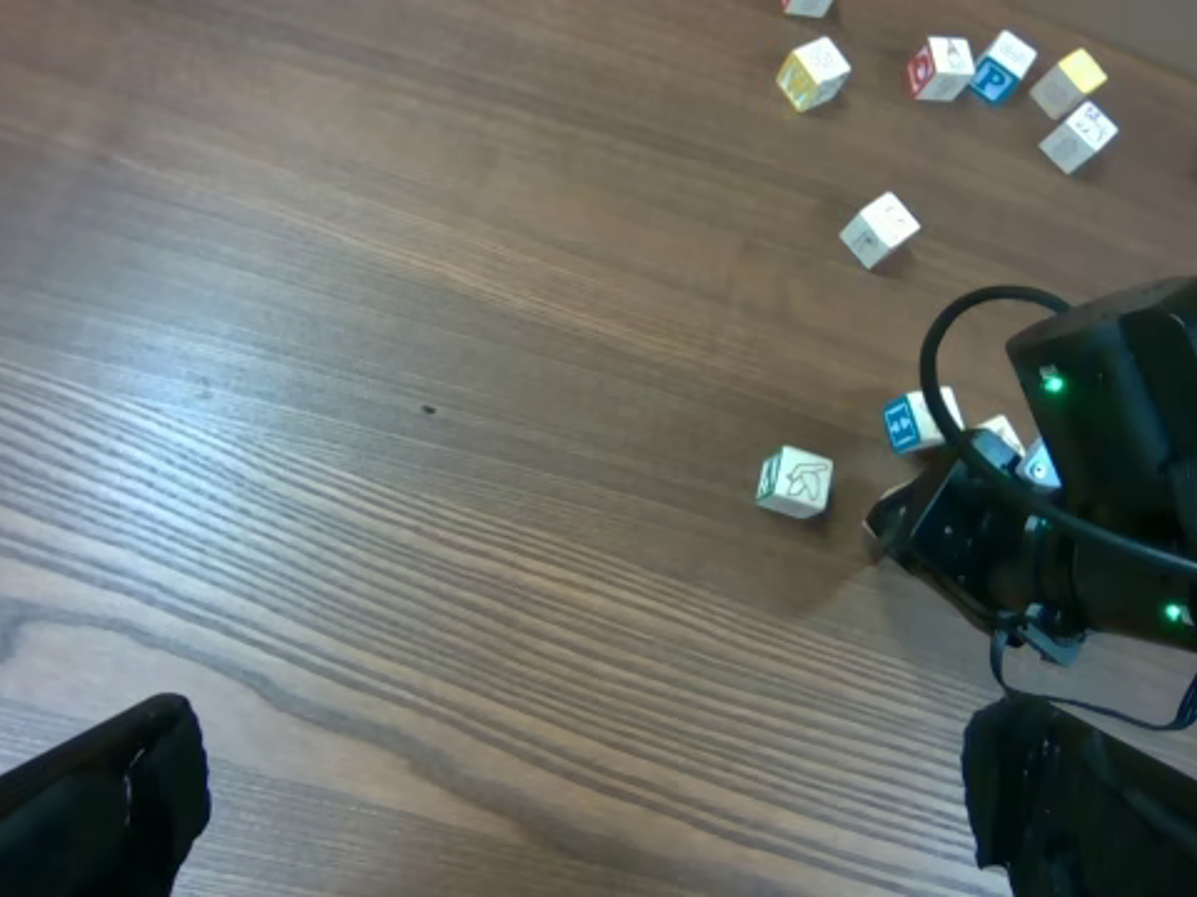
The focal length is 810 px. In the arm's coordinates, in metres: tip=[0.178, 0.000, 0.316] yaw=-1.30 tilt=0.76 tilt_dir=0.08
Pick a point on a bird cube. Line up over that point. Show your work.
Bird cube: pixel (794, 477)
Spot straight below the gripper: (482, 700)
Error right in the image ≈ 0.161 m
Error up in the image ≈ 0.117 m
Image right, in the arm's axes = (cos(yaw), sin(yaw)) = (cos(-1.30), sin(-1.30)) = (0.267, -0.964)
Image up, in the arm's axes = (-sin(yaw), cos(yaw)) = (0.964, 0.267)
Move = error right × image right + error up × image up = 0.161 × (0.267, -0.964) + 0.117 × (0.964, 0.267) = (0.156, -0.124) m
New position = tip + move = (0.178, 0.000) + (0.156, -0.124) = (0.334, -0.124) m
Length of the move = √(0.156² + (-0.124)²) = 0.199 m
Lined up before moving (within 0.02 m)? 0.199 ≥ 0.02, so no
